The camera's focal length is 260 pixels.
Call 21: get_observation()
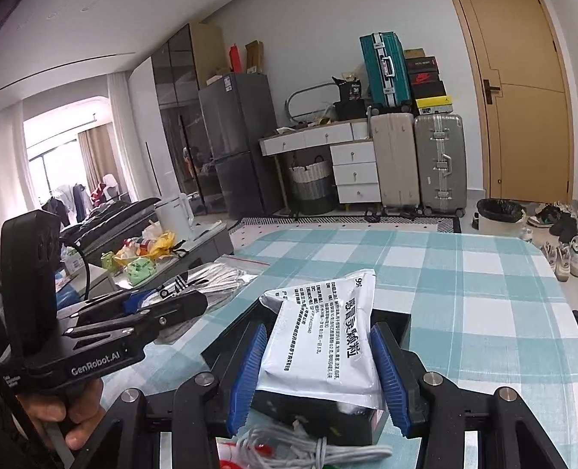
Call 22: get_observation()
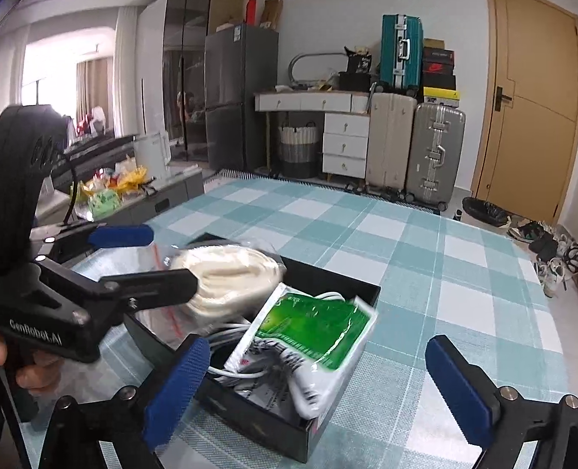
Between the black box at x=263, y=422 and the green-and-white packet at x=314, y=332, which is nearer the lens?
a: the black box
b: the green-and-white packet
a: the black box
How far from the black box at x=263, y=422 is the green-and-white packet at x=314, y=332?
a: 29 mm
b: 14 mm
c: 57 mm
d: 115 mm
c: 57 mm
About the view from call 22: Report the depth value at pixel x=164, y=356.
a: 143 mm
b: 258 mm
a: 143 mm
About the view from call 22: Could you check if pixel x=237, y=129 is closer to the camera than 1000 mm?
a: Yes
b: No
b: No
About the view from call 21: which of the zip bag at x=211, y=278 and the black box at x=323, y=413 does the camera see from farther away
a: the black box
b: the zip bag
b: the zip bag
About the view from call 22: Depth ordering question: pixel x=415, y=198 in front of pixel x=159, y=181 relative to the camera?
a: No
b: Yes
a: No
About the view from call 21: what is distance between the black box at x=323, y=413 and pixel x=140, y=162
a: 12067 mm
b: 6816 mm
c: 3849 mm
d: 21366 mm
c: 3849 mm
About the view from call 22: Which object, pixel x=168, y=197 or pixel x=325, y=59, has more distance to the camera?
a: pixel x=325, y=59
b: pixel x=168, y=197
a: pixel x=325, y=59
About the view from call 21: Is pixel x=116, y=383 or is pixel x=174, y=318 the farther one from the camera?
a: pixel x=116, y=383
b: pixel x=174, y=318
a: pixel x=116, y=383
